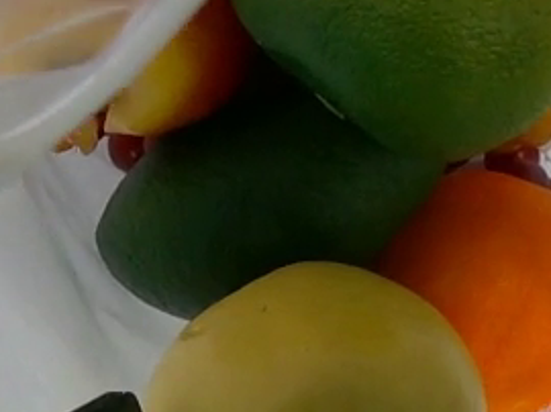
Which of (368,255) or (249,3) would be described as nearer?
(249,3)

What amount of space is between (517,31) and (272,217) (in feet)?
0.217

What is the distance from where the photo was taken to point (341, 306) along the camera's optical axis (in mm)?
153

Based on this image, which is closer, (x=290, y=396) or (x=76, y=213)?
(x=290, y=396)

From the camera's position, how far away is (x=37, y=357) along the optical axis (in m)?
0.281

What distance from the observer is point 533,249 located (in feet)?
0.628

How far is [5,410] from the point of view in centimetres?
27.9

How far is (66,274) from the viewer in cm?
28.3

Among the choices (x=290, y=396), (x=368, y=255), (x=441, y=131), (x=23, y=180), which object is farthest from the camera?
(x=23, y=180)

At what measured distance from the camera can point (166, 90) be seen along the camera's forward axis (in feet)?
0.608

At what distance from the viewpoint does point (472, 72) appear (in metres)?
0.154

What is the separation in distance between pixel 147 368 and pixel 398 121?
160mm

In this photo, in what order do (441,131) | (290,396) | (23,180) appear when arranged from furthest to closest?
(23,180) > (441,131) > (290,396)

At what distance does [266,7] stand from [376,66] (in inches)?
1.01

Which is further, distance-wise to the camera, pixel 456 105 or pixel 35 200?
pixel 35 200

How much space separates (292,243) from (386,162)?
0.028 m

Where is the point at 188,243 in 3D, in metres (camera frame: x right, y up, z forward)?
(-0.020, -0.009, 0.193)

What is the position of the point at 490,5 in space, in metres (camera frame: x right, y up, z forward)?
(0.040, 0.037, 0.151)

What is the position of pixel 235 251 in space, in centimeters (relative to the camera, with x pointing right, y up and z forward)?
(-0.9, -1.1, 18.7)

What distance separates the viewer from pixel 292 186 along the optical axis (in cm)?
18.1

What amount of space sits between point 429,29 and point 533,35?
0.071 feet

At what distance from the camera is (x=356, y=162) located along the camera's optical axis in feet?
0.590
